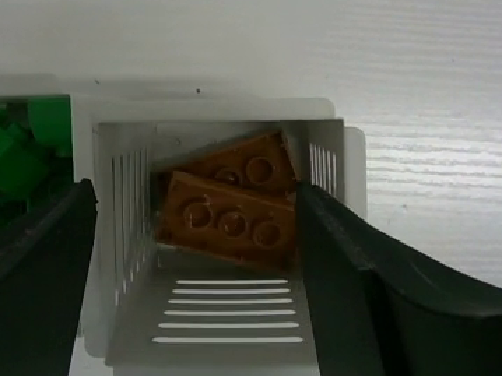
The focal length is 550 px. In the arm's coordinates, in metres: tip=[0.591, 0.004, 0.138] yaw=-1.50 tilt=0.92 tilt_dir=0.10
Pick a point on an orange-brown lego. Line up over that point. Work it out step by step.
Orange-brown lego: at (217, 218)
Where the gripper would land: (211, 180)
Offset right in the picture: about 0.002 m
Offset up in the picture: about -0.016 m
Picture right, in the arm's axes = (cos(yaw), sin(yaw)) = (cos(-1.50), sin(-1.50)) = (0.071, -0.997)
Picture up, in the arm's axes = (-sin(yaw), cos(yaw)) = (0.997, 0.071)
Move = offset right * picture right + offset up * picture up = 0.002 * (0.071, -0.997) + (-0.016) * (0.997, 0.071) = (-0.016, -0.003) m
New position = tip + move = (0.591, 0.004) + (-0.016, -0.003) = (0.575, 0.001) m
Length of the move = sqrt((-0.016)^2 + (-0.003)^2) = 0.016 m
Lined up before the move (within 0.02 m)? 0.016 < 0.02, so yes
